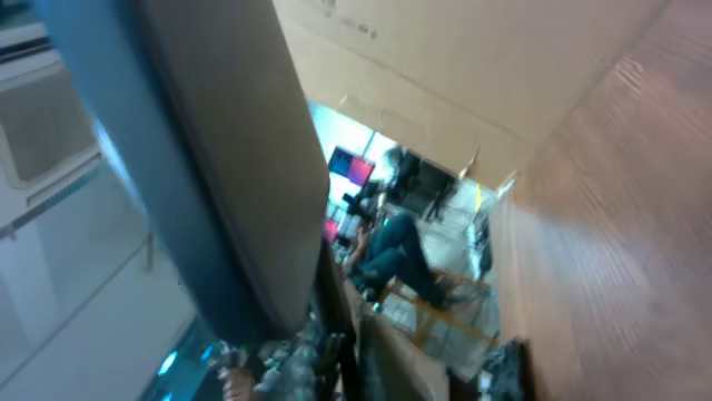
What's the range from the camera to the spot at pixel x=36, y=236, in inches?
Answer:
125.9 in.
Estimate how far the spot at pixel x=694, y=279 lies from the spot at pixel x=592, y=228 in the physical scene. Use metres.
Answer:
0.180 m
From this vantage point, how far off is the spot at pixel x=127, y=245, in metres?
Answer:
I'd estimate 4.229 m.
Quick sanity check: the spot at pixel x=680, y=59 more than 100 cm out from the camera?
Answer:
Nope.
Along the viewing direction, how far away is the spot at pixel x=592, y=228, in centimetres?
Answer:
Roughly 55.2 cm.
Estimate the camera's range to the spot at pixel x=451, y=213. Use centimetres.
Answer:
Depth: 359.4 cm.
